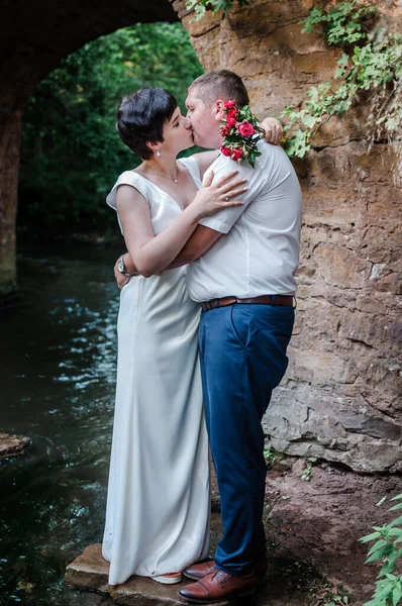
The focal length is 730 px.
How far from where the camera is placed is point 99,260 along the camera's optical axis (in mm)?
14172

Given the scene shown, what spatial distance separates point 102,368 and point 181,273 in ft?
14.1

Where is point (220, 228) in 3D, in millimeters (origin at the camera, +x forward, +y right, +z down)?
(2629, 71, -267)

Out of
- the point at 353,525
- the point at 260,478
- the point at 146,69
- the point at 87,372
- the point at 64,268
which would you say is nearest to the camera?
the point at 260,478

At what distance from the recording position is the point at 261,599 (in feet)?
9.68

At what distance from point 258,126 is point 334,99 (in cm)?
124

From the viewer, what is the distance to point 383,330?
388 centimetres

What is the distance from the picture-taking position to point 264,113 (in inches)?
165

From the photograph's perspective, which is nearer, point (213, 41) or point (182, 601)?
point (182, 601)

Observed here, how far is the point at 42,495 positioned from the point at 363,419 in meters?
1.85

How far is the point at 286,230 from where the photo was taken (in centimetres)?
270

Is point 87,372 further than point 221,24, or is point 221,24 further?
point 87,372

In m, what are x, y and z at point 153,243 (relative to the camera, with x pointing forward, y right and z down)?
(2.67, -0.18, -0.22)

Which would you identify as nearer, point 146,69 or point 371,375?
point 371,375

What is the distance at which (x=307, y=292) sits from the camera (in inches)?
163

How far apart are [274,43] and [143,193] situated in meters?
1.74

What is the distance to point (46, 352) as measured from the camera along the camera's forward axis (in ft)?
25.0

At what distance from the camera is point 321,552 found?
3.31 metres

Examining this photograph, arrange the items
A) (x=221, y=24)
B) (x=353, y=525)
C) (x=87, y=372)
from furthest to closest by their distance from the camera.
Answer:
(x=87, y=372) > (x=221, y=24) > (x=353, y=525)

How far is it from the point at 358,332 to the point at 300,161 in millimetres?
1005

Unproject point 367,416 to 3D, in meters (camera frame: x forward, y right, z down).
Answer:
(3.96, 0.90, 0.62)

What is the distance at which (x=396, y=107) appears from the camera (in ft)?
12.0

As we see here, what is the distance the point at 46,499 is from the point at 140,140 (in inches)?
87.2
